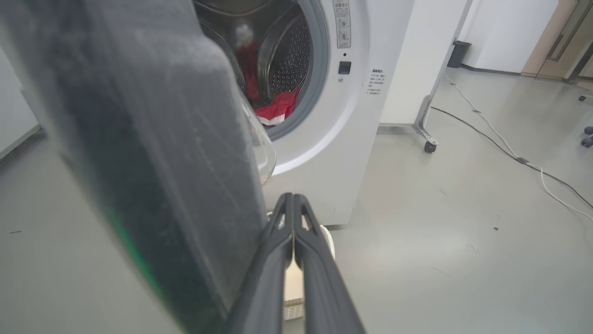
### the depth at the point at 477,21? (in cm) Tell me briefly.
The point at 477,21 sits 255.8 cm from the camera.

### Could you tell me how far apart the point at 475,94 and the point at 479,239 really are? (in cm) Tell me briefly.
Straight-line distance, the point at 475,94 to the point at 479,239: 193.5 cm.

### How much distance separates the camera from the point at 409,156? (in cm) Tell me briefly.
Along the camera's viewing axis, the point at 409,156 is 111.0 cm out.

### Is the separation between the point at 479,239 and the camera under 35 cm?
No.

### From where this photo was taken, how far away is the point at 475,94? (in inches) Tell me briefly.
The range from the camera to the point at 475,94 is 79.8 in.

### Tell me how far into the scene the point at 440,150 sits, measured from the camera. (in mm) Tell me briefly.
The distance from the camera to the point at 440,150 is 1174 mm.

